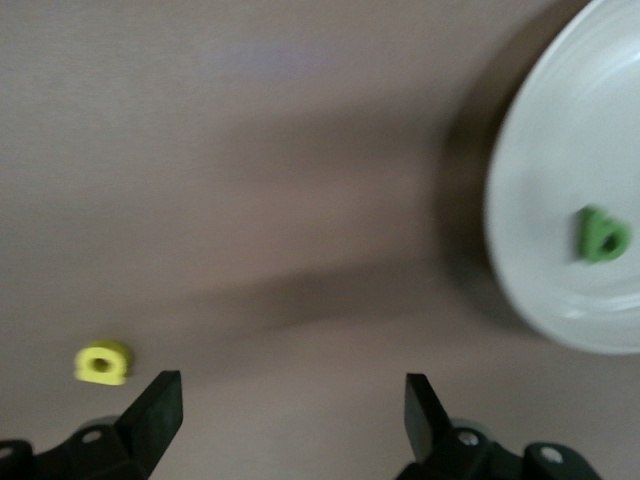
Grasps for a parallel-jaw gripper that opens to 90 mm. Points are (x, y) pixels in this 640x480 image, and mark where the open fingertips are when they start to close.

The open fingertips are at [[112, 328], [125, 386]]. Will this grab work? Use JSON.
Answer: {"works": true}

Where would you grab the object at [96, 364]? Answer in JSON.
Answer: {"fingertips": [[64, 352], [148, 364]]}

